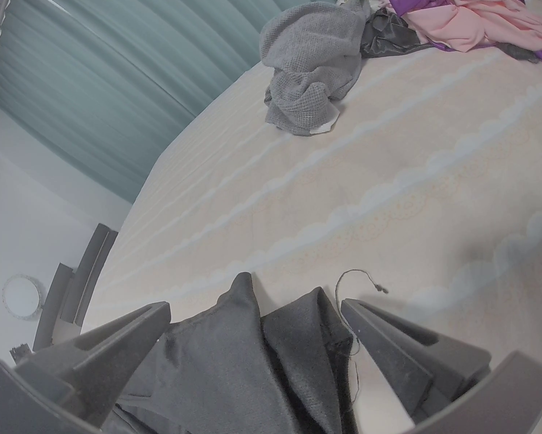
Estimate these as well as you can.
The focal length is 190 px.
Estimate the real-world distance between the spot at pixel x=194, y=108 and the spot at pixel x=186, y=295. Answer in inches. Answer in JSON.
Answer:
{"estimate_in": 61.3}
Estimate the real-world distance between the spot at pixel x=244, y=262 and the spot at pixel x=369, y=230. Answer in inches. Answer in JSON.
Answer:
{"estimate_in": 4.5}
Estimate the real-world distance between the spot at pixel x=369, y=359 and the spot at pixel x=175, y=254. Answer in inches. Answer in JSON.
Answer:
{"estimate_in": 11.3}
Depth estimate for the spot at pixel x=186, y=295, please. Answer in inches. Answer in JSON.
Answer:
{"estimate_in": 8.1}
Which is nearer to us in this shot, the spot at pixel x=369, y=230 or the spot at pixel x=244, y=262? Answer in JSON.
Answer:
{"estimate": "spot at pixel x=369, y=230"}
